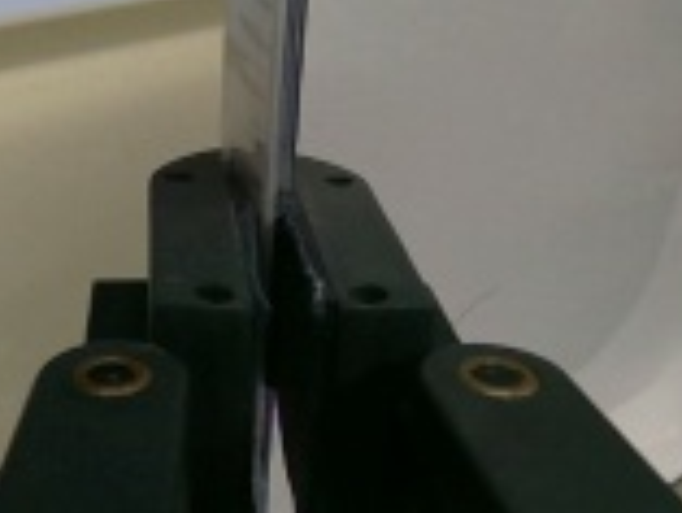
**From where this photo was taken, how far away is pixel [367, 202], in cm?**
10

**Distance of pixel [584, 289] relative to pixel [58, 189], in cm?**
12

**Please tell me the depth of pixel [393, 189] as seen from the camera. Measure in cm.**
15

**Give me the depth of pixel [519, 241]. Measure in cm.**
18

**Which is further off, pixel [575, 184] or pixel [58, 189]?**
pixel [58, 189]

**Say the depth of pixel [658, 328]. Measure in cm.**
21

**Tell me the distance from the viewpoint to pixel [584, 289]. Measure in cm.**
19

